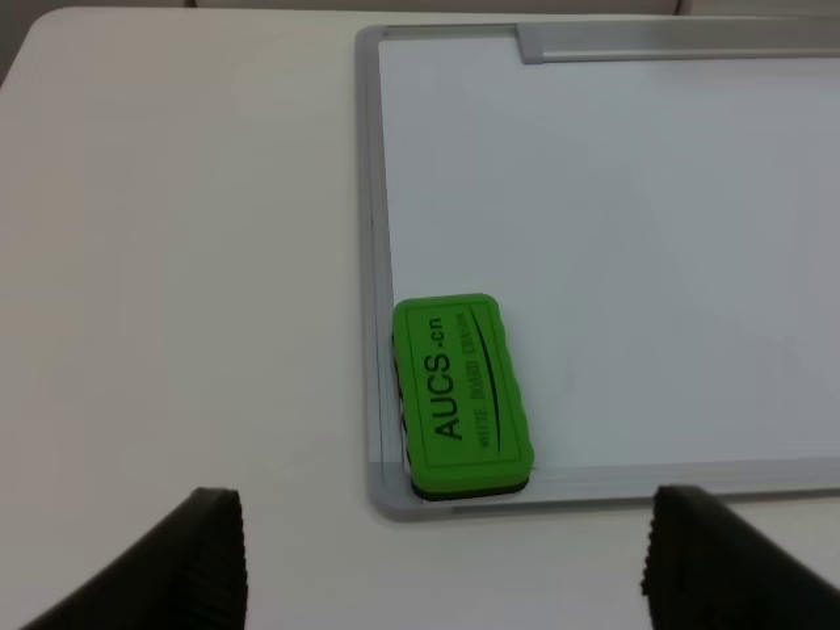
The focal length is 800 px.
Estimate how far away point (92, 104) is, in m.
0.546
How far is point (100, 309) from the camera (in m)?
0.443
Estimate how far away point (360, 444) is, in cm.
39.8
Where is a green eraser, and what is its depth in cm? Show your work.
Location: (460, 394)
Endpoints: (400, 404), (518, 388)
Size in the image = sqrt((518 - 400)^2 + (404 - 388)^2) = 119 px
Real size: about 5.9 cm
Depth = focal length * real size / size in the image = 800 * 5.9 / 119 = 39.7 cm
